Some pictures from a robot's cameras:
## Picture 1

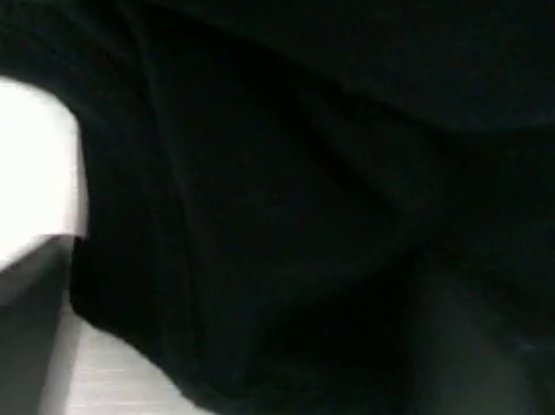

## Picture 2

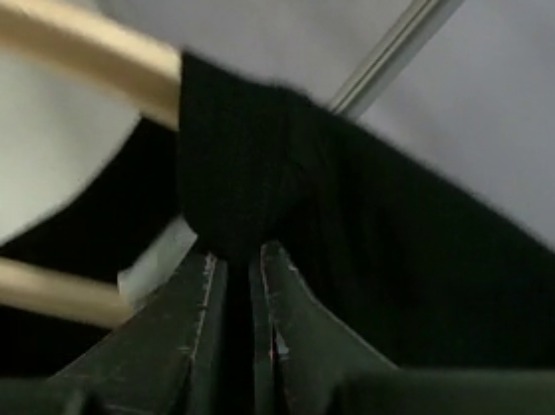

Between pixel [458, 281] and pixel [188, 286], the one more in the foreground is pixel [188, 286].
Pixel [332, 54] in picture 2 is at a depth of 69.1 cm.
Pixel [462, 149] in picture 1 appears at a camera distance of 14.0 cm.
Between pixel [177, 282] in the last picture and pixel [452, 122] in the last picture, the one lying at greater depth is pixel [452, 122] in the last picture.
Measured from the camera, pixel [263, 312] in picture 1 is 14.0 cm away.
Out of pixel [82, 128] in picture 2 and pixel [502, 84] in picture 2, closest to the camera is pixel [502, 84] in picture 2.
